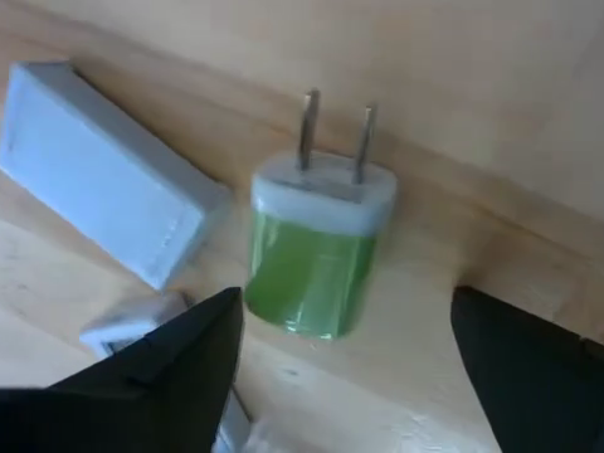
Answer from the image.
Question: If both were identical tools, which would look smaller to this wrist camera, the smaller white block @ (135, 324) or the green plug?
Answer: The smaller white block.

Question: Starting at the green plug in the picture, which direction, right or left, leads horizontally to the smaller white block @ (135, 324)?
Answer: Left.

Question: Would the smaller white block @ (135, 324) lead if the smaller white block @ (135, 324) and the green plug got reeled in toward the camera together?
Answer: No.

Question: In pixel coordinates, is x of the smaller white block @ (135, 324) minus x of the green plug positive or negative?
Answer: Negative.

